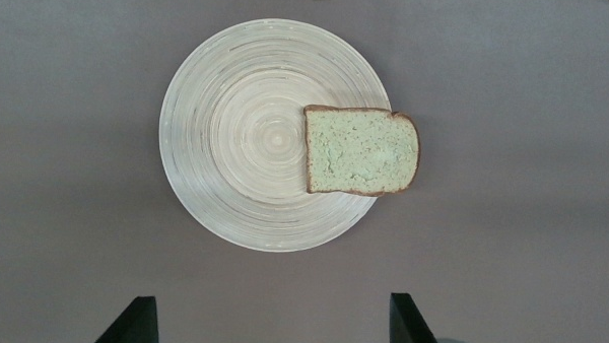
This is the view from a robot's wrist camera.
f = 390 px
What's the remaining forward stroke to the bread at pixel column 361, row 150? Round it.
Approximately 33 centimeters.
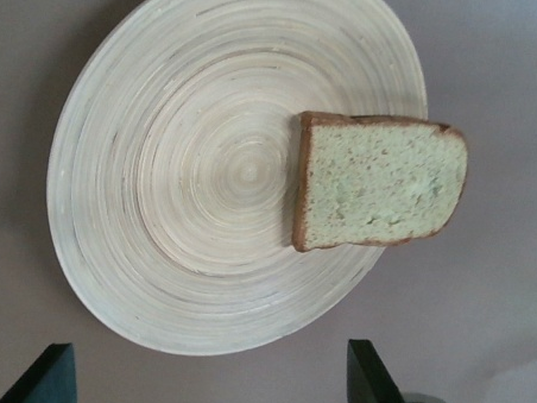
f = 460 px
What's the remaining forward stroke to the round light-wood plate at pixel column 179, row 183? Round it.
Approximately 18 centimeters.
